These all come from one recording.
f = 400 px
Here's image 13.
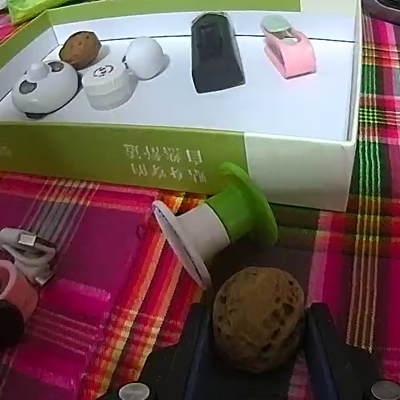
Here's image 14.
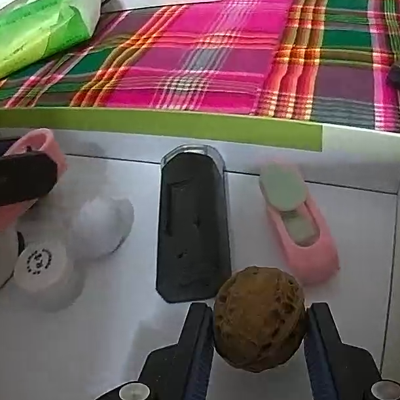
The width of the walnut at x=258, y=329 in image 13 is 2.6 cm.
